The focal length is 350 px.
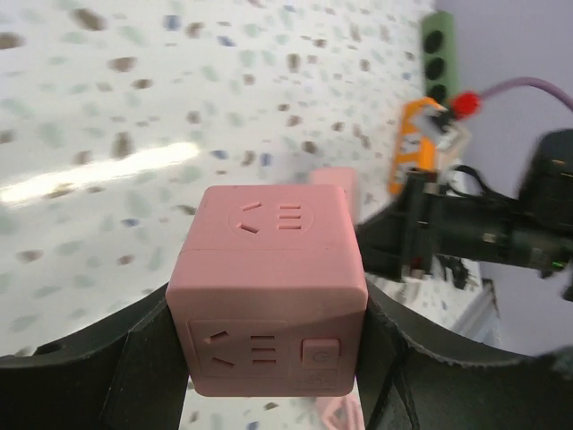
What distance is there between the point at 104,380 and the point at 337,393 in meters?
0.081

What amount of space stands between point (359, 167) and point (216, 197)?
0.384m

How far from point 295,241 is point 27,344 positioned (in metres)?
0.250

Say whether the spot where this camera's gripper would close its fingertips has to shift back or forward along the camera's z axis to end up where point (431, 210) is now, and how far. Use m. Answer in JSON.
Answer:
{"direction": "forward", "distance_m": 0.147}

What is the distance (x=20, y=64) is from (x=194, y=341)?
0.262 meters

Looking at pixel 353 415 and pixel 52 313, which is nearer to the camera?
pixel 52 313

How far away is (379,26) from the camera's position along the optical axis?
0.529 m

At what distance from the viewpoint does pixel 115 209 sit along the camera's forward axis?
0.288 meters

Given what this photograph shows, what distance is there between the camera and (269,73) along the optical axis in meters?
0.392

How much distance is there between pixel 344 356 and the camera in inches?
4.41

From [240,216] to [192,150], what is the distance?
23.1cm

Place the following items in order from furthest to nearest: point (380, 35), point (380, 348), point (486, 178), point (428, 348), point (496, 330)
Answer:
point (496, 330) > point (486, 178) > point (380, 35) > point (380, 348) > point (428, 348)

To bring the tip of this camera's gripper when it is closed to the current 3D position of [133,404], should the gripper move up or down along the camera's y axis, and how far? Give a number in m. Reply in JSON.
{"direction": "down", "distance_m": 0.020}

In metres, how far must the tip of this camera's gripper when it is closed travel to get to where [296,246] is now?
0.042

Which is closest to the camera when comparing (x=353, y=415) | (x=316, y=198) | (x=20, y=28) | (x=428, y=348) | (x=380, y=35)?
(x=428, y=348)

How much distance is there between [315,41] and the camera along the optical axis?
441mm

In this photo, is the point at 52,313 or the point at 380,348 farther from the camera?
the point at 52,313

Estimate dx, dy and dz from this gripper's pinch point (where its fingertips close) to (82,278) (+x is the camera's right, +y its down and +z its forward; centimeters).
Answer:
(-15.6, 2.3, 12.4)

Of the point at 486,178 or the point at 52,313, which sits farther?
the point at 486,178

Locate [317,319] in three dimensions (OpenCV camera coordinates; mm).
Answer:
(7, 30, 103)

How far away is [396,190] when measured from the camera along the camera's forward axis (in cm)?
53.0

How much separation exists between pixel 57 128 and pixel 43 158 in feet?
0.083

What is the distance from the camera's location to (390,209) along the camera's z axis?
310 millimetres

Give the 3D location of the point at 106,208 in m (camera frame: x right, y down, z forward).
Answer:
(-0.152, -0.008, 0.284)

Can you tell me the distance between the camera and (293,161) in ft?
1.357

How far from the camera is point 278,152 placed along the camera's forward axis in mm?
400

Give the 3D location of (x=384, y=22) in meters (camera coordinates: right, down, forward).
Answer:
(0.144, -0.303, 0.538)
